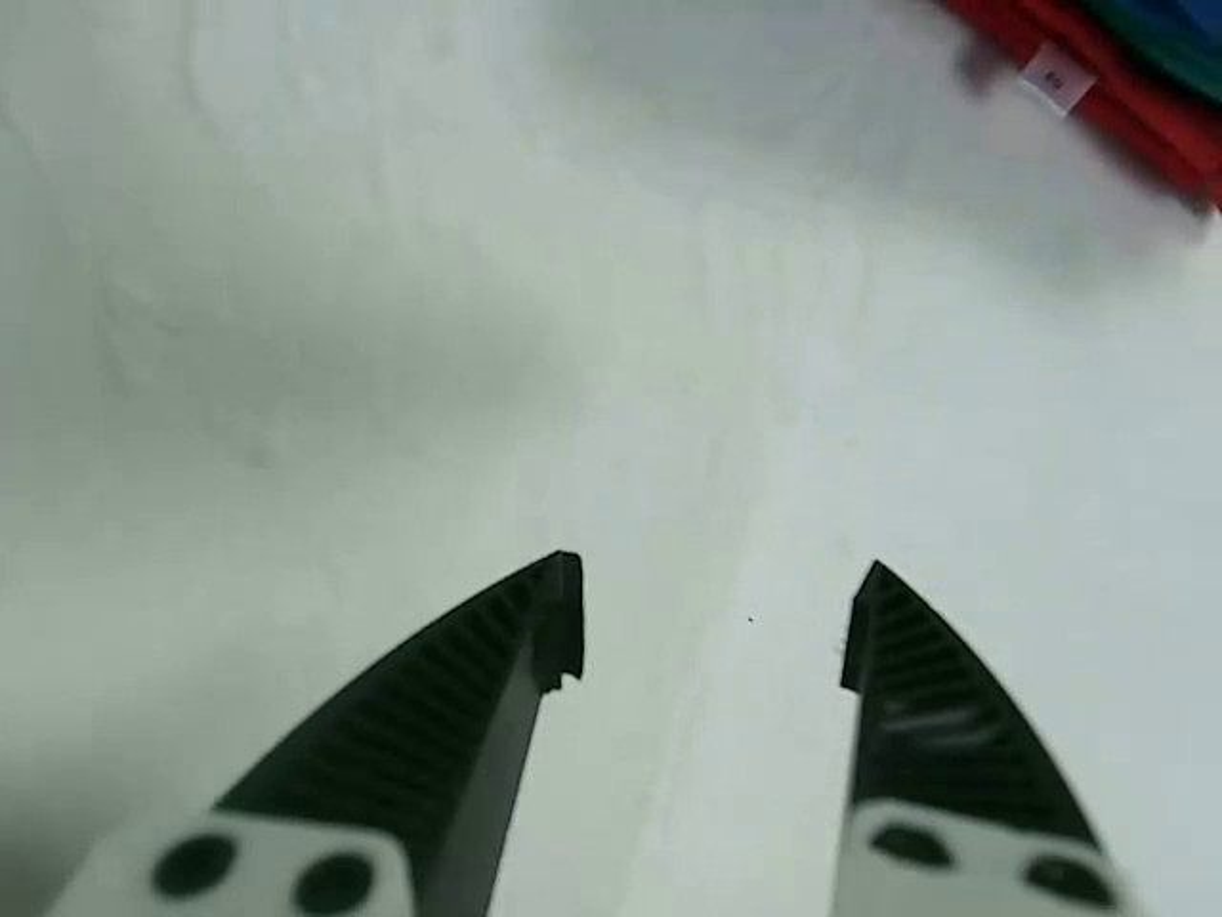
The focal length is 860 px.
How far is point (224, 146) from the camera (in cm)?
17.0
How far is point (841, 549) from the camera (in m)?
0.203
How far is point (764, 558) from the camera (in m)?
0.199
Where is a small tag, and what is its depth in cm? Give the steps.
Location: (1054, 81)
Edges: (1031, 60), (1080, 99)
Size in pixels = √((1080 - 1031)² + (99 - 60)²) = 63 px
True size ≈ 1.4 cm
Depth = focal length · true size / size in pixels = 860 · 1.4 / 63 = 19.1 cm
